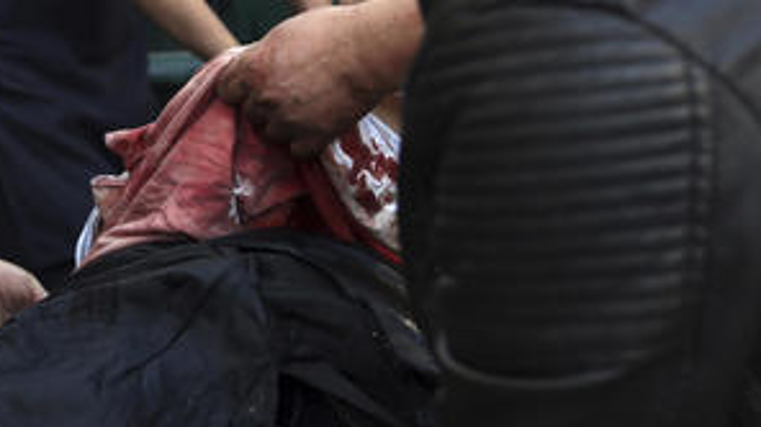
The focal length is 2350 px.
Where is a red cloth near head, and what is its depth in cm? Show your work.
Pixel: (219, 178)
Edges: (96, 178), (392, 201)
Size in pixels = √((392 - 96)² + (201 - 178)²) = 297 px
Actual size ≈ 30.0 cm
Distance = focal length · actual size / size in pixels = 2350 · 30.0 / 297 = 237.4 cm
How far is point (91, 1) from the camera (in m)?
3.355
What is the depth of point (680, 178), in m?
1.449
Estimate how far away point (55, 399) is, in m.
2.142
